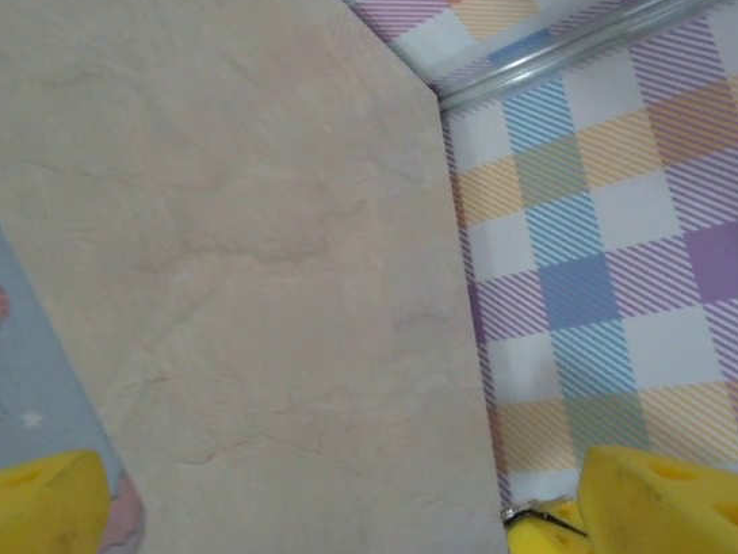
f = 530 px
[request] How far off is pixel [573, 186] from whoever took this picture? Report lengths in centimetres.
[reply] 73.9
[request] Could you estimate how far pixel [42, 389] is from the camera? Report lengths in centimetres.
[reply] 15.8
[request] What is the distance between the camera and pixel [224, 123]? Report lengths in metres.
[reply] 0.373
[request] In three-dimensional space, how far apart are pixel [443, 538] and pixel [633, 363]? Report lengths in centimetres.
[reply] 33.0
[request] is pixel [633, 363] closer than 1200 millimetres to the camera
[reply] Yes.
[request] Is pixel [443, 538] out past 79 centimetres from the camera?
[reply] No.
